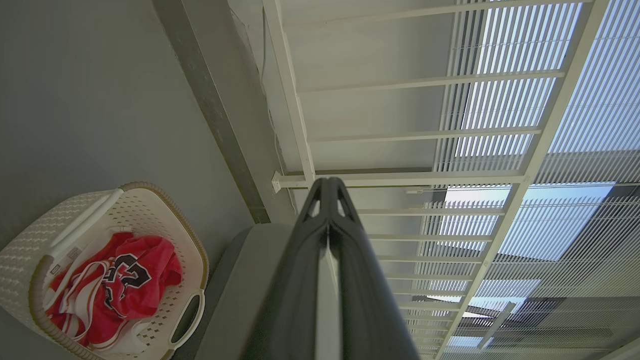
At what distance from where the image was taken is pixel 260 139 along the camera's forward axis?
95.4 centimetres

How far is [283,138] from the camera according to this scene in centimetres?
114.2

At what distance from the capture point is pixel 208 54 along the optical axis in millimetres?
638

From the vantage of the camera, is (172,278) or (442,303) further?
(442,303)

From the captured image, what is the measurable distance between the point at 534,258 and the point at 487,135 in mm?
1002

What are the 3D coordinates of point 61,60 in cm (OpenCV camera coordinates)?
(-42.2, -19.4, 36.8)

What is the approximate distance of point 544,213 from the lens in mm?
1165

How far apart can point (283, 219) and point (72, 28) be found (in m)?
0.947

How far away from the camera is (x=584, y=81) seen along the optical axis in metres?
0.801

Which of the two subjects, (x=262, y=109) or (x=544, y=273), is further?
(x=544, y=273)

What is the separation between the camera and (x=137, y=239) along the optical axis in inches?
17.11

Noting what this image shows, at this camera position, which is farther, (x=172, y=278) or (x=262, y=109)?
(x=262, y=109)

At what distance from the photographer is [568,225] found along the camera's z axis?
3.907ft

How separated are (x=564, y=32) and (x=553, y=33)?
0.094ft

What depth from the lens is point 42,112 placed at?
0.346 metres

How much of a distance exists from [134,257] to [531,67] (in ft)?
3.719

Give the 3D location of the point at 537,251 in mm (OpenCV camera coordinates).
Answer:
(1185, 391, 1321)

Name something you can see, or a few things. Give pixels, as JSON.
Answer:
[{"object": "basket", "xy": [27, 250]}]
